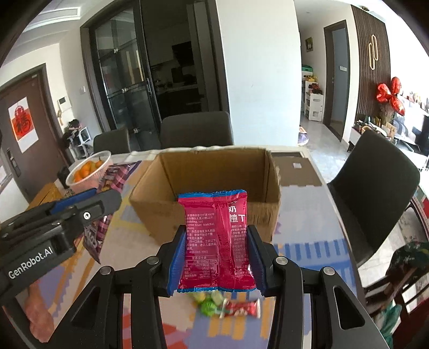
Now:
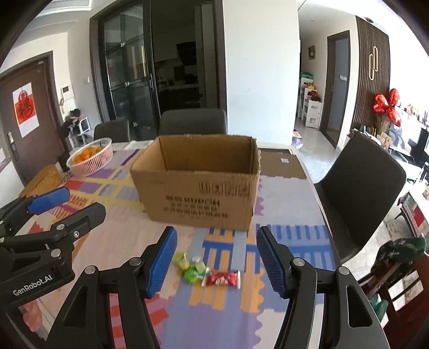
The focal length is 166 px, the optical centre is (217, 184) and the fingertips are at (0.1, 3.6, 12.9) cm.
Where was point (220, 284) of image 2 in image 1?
[239, 315]
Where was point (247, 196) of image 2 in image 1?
[267, 225]
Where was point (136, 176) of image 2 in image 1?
[137, 206]
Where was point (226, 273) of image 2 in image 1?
[245, 303]
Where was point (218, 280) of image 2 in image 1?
[238, 312]
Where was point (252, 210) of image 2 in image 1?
[272, 235]
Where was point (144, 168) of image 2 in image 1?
[146, 193]
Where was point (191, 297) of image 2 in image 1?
[209, 329]
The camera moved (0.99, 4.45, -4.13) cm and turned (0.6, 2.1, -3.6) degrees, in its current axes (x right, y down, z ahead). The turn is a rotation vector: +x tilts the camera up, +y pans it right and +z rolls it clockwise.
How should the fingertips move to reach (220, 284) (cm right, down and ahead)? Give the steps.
Match in image 1: (239, 315)
Lens distortion: too large to triangulate
Estimated depth ≈ 25.0 cm
Right of the camera ≈ 0.5 cm
Down from the camera ≈ 17.2 cm
From the fingertips = (right, down, depth) - fingertips = (0.5, 17.2, 25.0) - (0.1, 3.6, 12.9) = (0.4, 13.6, 12.1) cm
Would the fingertips close on that exact spot? no
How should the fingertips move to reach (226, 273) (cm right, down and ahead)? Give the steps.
Match in image 1: (245, 303)
Lens distortion: too large to triangulate
Estimated depth ≈ 25.4 cm
Right of the camera ≈ 1.6 cm
Down from the camera ≈ 15.1 cm
From the fingertips = (right, down, depth) - fingertips = (1.6, 15.1, 25.4) - (0.1, 3.6, 12.9) = (1.5, 11.5, 12.5) cm
Would the fingertips close on that exact spot? no
